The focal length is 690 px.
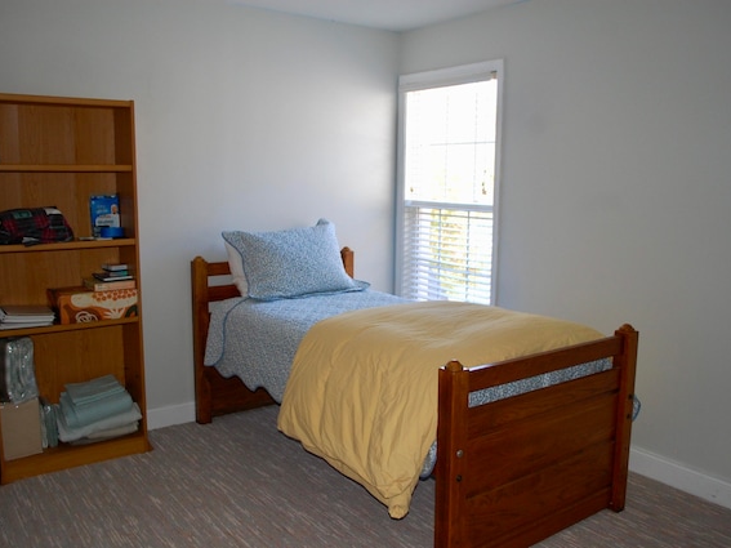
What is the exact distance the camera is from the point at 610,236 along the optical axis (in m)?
3.35

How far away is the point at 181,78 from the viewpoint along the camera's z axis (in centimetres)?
369

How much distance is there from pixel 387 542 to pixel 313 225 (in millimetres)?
2164

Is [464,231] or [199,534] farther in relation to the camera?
[464,231]

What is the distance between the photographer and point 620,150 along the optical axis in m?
3.27

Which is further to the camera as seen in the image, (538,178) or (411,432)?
(538,178)

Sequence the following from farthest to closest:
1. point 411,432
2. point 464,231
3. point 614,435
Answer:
point 464,231, point 614,435, point 411,432

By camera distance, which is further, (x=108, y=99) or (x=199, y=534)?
(x=108, y=99)

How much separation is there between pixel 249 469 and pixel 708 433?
209cm

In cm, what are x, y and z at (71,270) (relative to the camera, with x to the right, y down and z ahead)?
(-149, -2, 349)

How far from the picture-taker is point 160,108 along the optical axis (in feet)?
12.0

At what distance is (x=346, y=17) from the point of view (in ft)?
13.4

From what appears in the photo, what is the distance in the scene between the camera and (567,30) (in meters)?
3.46

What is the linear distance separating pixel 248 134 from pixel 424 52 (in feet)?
4.15

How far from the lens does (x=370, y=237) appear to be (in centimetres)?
458

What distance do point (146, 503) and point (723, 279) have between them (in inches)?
104

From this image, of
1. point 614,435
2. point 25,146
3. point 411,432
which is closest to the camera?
point 411,432

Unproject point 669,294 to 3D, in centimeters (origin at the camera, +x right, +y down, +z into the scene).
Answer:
(138, 9, 310)

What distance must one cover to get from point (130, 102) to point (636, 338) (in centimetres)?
246

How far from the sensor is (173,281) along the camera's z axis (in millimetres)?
3800

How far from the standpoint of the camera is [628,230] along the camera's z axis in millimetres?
3258

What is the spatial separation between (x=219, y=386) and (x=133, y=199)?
124 centimetres

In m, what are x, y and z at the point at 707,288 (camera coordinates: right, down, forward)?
(1.48, 0.06, 2.97)
